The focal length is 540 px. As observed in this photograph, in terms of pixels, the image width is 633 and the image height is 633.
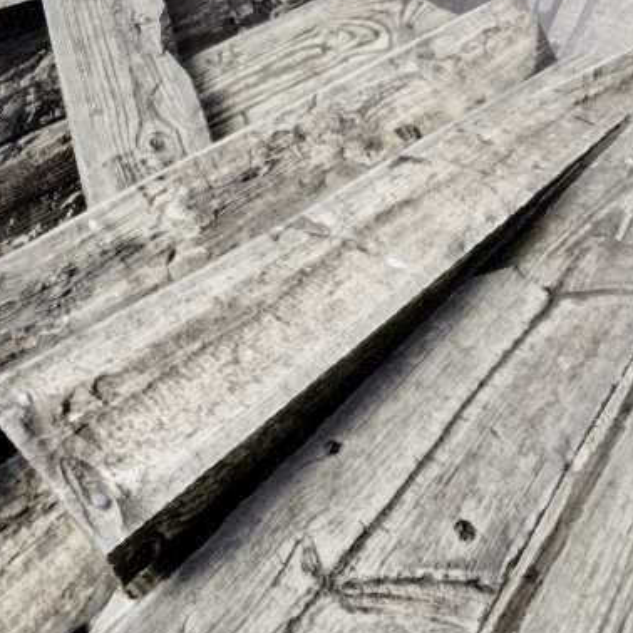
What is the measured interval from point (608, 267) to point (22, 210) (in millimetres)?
2289

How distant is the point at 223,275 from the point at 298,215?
0.41 m

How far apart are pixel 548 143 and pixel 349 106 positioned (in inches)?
37.8

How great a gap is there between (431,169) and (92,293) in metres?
1.38

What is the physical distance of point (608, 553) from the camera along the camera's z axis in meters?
1.23

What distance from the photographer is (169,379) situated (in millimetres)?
1334

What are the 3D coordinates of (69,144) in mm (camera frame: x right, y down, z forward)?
(-1104, -774, 2399)

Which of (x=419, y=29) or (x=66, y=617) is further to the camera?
(x=419, y=29)

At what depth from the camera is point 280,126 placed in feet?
8.07

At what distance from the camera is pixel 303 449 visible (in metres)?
1.38

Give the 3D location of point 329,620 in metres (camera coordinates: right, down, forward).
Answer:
(0.03, 0.61, 1.11)

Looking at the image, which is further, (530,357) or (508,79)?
(508,79)

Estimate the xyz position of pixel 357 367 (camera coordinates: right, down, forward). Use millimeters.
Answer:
(119, 143, 1539)

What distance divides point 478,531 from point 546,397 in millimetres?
455

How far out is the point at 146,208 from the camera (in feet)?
6.94

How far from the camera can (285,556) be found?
119 cm

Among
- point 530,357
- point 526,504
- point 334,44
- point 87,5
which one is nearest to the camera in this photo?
point 526,504

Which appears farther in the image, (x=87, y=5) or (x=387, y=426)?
(x=87, y=5)

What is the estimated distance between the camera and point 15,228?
2.19 meters

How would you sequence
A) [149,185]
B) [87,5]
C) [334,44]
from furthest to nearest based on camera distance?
[334,44]
[87,5]
[149,185]

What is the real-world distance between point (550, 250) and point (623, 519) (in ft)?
3.30

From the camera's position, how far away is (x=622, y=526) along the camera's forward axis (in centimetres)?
128

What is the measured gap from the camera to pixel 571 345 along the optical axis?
5.26 ft
